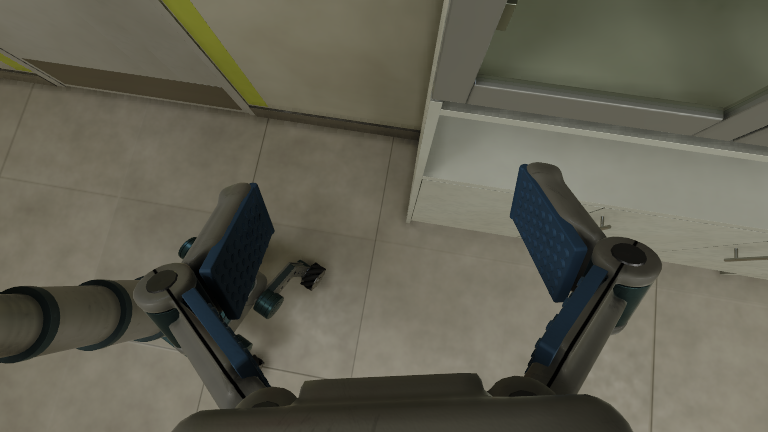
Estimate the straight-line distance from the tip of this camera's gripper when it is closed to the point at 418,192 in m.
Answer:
0.904

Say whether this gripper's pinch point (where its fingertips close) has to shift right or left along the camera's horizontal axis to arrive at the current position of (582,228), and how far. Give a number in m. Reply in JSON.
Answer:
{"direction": "right", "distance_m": 0.054}

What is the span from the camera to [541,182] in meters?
0.115

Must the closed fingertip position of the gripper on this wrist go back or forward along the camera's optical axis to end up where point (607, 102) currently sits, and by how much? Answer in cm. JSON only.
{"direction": "forward", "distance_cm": 28.3}

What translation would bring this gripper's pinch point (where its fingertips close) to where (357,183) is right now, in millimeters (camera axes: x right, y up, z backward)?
(-122, 141, -1443)

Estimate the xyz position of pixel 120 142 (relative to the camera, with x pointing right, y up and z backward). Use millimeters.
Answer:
(-1251, 349, -1650)

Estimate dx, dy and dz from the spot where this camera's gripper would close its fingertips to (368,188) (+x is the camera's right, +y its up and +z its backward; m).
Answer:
(-0.072, 0.117, -1.437)

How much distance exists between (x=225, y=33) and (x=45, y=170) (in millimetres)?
1287

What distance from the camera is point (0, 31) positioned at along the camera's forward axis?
1293 mm

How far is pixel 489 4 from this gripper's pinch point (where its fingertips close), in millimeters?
261

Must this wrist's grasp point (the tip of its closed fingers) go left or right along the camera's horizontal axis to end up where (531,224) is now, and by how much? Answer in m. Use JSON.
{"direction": "right", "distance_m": 0.048}

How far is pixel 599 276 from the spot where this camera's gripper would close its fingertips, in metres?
0.075

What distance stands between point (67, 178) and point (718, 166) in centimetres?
240.4

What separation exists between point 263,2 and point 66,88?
1.478 metres

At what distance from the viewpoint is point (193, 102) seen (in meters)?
1.634

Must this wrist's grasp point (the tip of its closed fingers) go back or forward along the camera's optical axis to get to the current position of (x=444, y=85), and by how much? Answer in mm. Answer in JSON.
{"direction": "forward", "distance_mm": 303}

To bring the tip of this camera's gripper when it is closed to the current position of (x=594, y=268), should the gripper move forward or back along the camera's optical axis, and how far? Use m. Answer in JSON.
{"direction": "back", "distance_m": 0.049}

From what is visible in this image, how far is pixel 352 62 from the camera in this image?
1.111 meters

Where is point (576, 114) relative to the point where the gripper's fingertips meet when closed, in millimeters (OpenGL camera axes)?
(249, 125, -316)

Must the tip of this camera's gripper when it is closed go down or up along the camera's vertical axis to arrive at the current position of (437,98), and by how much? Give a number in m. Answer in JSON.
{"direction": "up", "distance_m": 0.153}
